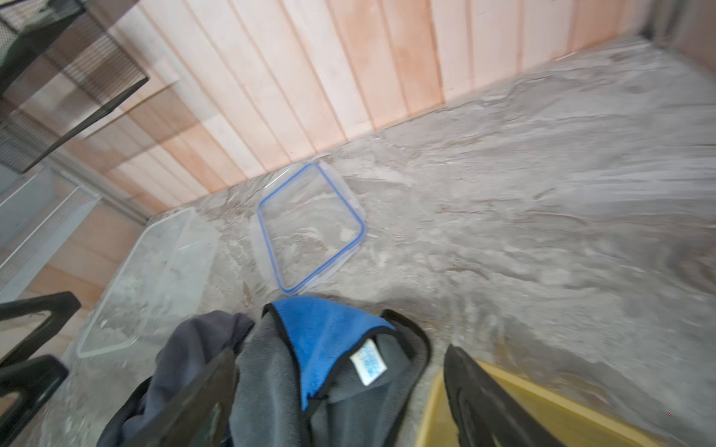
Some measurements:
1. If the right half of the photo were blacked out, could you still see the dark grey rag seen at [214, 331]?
yes
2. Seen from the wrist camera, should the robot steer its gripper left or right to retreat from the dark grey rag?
right
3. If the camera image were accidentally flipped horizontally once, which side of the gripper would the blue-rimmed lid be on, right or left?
right
